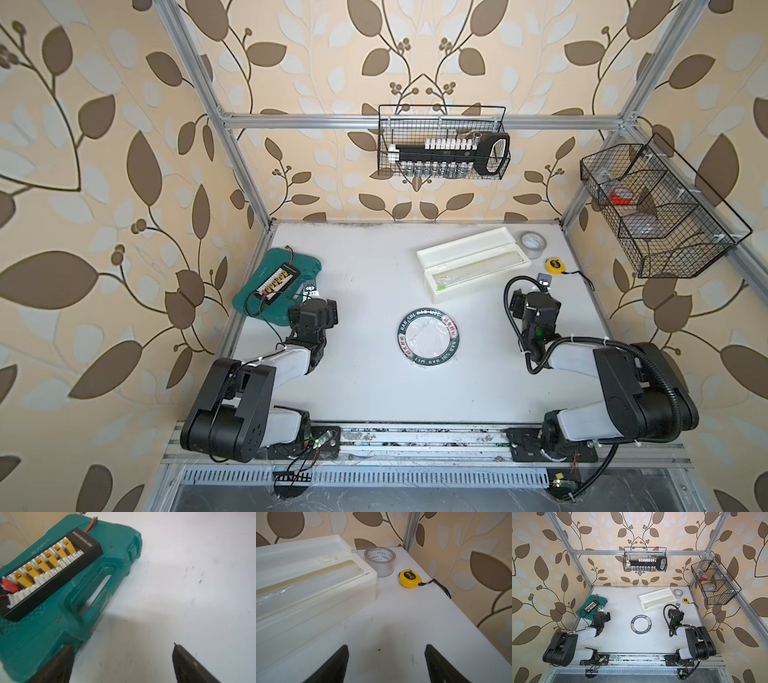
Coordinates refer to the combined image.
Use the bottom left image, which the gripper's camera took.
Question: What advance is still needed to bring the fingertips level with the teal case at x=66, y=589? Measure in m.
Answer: 0.074 m

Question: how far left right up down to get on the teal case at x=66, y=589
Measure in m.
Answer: 0.077 m left, then 0.013 m up

